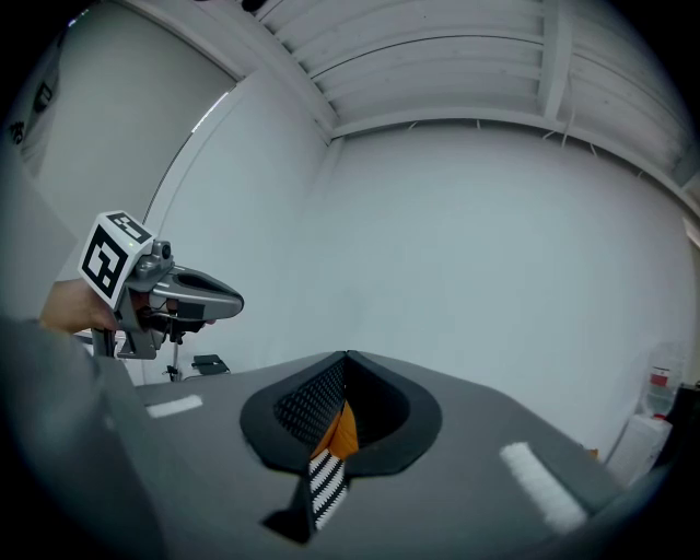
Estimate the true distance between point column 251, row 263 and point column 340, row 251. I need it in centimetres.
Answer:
65.7 centimetres
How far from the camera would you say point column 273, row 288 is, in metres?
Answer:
1.279 metres
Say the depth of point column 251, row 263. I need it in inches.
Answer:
43.0 inches
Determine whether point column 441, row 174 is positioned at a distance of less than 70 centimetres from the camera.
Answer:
No
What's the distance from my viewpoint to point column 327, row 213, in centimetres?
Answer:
131.7 centimetres
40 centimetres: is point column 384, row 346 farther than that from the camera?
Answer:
Yes
